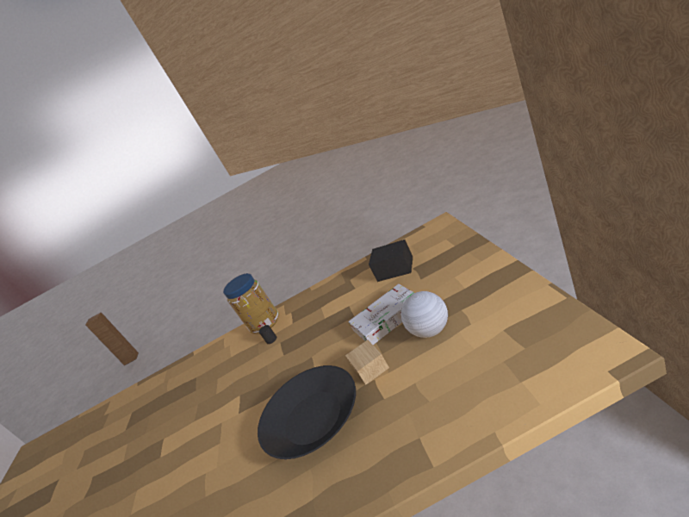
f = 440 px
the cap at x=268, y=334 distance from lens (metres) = 0.854
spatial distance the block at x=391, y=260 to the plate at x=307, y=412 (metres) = 0.324
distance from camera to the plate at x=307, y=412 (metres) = 0.658
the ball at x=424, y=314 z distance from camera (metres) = 0.639
